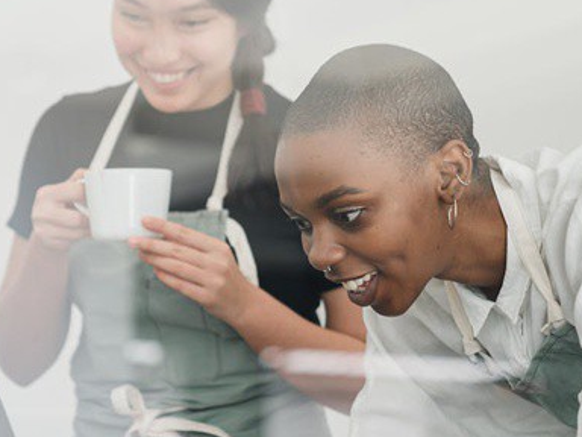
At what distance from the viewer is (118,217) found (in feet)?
4.96

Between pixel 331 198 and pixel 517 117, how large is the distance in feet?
0.91

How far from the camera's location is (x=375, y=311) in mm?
1527

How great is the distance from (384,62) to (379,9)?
0.38 ft

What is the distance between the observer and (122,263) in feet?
4.90

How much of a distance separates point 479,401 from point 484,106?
13.6 inches

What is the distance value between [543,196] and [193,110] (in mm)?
414

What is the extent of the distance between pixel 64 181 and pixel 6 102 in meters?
0.11

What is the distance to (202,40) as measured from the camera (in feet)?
5.15

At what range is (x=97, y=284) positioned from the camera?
1.50 meters

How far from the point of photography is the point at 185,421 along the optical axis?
151 centimetres

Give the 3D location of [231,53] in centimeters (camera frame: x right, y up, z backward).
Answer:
(-7, 20, -157)

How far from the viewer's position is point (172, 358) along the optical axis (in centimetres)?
151

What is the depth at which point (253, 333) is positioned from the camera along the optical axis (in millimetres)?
1527

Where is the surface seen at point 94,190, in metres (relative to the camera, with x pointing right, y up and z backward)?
(-0.22, 0.03, -1.50)

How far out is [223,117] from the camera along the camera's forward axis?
156 centimetres

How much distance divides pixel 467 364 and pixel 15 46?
0.64m

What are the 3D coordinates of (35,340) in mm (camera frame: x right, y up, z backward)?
(-285, -137, -1465)
